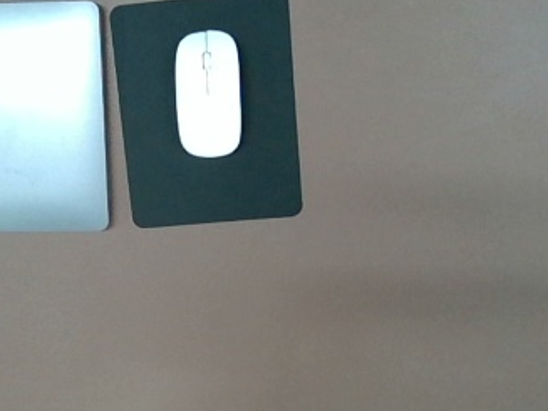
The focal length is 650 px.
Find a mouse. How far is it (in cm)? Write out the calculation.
Location: (206, 54)
Endpoints: (205, 31), (211, 157)
Span in pixels = √((211 − 205)² + (157 − 31)²) = 126 px
Physical span ≈ 11.4 cm
Distance from the camera = focal length × physical span / span in pixels = 650 × 11.4 / 126 = 58.8 cm
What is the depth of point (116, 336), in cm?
64.9
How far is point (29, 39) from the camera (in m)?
0.594
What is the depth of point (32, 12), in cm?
59.0
